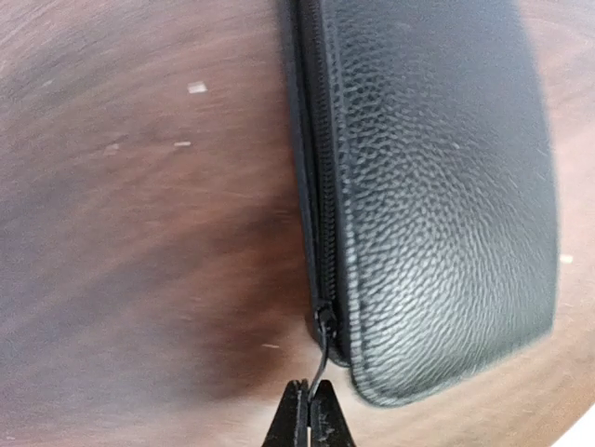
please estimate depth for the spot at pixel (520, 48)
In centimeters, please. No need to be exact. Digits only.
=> 12
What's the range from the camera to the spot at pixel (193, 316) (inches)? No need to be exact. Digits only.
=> 4
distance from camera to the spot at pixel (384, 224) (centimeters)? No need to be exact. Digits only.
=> 10
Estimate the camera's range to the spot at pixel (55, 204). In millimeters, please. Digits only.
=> 96
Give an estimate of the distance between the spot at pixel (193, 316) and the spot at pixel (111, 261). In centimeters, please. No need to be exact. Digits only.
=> 4
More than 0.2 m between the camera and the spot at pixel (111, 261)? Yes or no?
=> No
